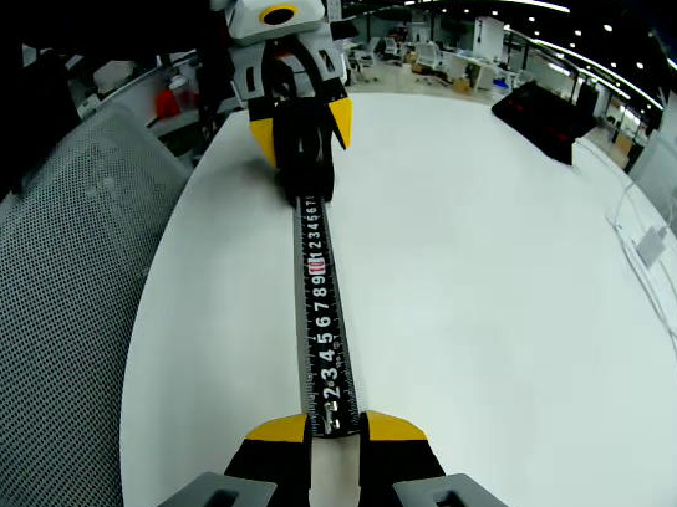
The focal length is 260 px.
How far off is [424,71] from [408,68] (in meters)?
0.431

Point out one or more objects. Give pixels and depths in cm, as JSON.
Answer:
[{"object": "case", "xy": [305, 160], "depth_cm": 21.7}, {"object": "blade", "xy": [317, 302], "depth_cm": 15.6}]

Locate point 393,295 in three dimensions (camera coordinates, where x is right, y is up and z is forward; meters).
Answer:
(0.035, -0.026, 0.163)

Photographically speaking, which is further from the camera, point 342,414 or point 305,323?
point 305,323

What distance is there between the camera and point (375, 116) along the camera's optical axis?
0.368 metres

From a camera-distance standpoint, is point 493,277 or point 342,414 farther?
point 493,277

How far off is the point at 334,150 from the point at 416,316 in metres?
0.213

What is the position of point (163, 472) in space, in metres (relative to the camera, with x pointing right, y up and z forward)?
(-0.106, -0.126, 0.088)

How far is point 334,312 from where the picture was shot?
152 mm

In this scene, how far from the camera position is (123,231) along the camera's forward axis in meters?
0.202

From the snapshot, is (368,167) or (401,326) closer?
(401,326)

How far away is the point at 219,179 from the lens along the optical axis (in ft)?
0.888

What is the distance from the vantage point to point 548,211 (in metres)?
0.215

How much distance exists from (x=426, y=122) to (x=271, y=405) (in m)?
0.394

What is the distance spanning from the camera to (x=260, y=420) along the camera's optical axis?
4.54 inches

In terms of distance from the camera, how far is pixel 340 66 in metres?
0.193

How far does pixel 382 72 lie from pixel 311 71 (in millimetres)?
4278

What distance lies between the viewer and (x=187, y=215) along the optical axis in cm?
23.3
